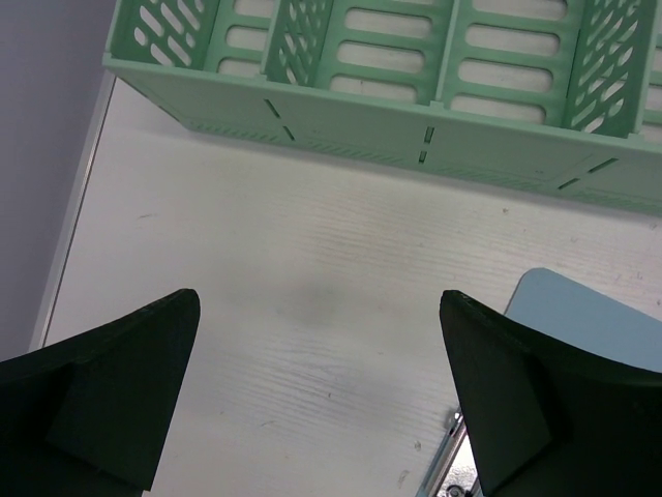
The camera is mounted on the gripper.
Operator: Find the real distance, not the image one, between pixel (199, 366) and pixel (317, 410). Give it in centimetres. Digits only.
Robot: 8
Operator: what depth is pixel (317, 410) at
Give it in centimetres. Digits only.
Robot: 25
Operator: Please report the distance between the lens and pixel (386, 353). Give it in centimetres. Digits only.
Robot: 25
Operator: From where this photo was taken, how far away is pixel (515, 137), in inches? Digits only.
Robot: 7
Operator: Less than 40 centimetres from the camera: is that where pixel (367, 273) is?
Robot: Yes
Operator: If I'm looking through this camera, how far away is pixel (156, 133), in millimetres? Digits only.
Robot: 286
